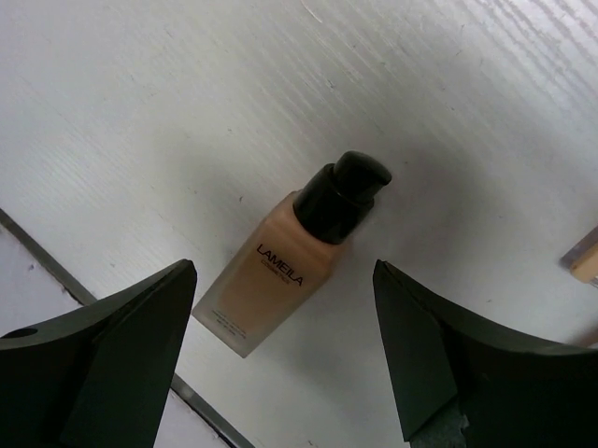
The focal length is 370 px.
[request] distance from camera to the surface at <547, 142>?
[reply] approximately 0.115 meters
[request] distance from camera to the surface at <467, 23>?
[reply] approximately 0.109 meters
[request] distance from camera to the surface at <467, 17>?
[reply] approximately 0.108 meters
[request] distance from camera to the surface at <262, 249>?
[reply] approximately 0.132 meters
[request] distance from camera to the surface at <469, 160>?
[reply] approximately 0.125 meters
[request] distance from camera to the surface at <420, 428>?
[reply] approximately 0.094 meters
